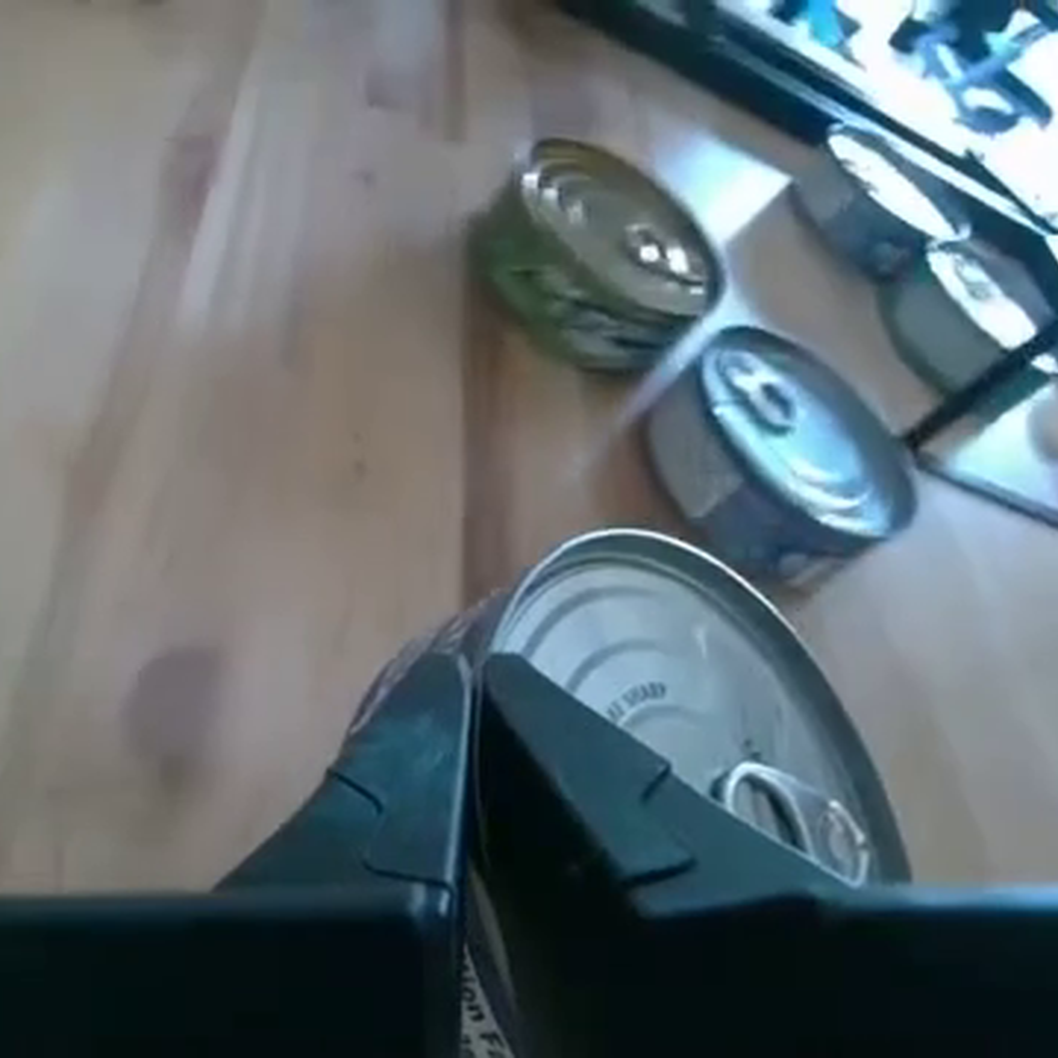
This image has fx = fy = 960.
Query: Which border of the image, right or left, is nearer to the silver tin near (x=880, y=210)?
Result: right
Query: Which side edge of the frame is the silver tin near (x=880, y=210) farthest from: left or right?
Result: left
